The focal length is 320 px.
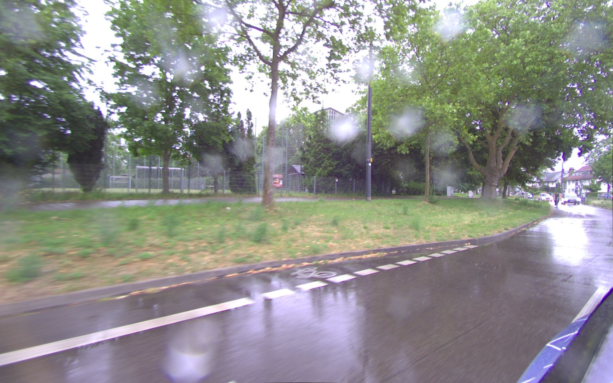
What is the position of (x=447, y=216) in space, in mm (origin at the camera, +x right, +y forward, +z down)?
(6574, 14398, 1250)

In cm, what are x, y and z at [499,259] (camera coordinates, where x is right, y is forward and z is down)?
(1458, 2345, 508)

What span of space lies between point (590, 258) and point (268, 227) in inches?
301

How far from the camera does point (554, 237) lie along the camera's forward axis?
1075cm

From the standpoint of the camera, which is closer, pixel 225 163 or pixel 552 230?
pixel 552 230

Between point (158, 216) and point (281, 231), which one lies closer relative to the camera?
point (281, 231)

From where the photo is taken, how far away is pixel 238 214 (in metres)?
10.0

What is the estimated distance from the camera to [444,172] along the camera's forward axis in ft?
150

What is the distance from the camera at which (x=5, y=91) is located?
11.3 meters

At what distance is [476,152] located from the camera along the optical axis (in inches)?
1182

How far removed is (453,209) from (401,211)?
489 centimetres

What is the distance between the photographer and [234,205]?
11.6 meters

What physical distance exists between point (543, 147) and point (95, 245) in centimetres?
3229

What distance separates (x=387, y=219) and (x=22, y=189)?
14.5 meters

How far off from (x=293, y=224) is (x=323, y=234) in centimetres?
98

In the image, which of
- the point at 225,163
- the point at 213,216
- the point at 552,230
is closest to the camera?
the point at 213,216

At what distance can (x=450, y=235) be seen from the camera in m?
10.1

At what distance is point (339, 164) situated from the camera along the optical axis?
2586 centimetres

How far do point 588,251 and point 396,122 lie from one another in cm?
1228

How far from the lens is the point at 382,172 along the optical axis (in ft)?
95.0

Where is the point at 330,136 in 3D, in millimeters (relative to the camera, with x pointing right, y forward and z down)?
(2303, 25888, -4068)

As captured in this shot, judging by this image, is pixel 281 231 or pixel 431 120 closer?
pixel 281 231

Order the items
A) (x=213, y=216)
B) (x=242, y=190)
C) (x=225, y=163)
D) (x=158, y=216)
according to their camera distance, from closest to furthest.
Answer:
(x=158, y=216) → (x=213, y=216) → (x=225, y=163) → (x=242, y=190)
